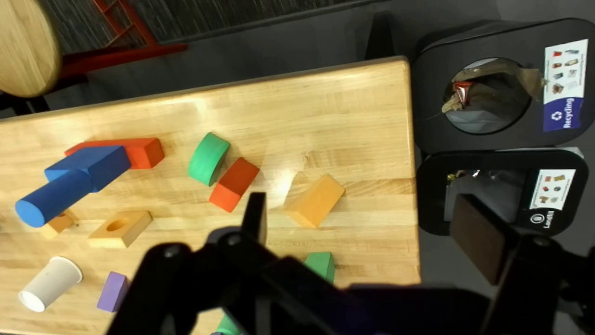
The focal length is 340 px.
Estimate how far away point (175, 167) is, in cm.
55.0
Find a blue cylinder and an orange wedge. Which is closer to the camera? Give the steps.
Blue cylinder: at (53, 197), depth ≈ 39.5 cm
Orange wedge: at (316, 200), depth ≈ 47.7 cm
Depths: 39.5 < 47.7
Answer: blue cylinder
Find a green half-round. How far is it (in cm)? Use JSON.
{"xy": [209, 159], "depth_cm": 48.6}
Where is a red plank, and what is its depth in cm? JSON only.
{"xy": [148, 152], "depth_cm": 50.8}
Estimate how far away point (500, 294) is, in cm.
8.4
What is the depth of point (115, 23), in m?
1.409
